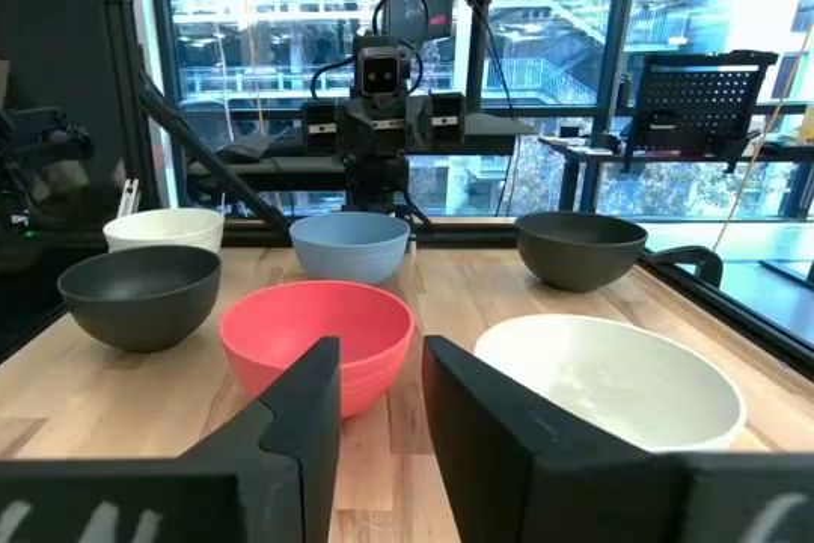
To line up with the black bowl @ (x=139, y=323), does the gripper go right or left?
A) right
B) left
B

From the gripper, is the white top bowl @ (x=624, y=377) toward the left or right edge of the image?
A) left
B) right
B

